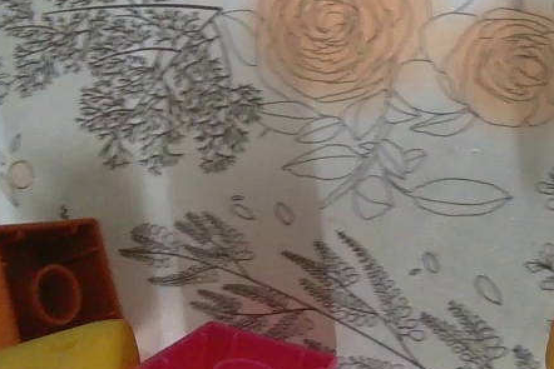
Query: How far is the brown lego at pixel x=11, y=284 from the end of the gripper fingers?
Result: about 66 mm
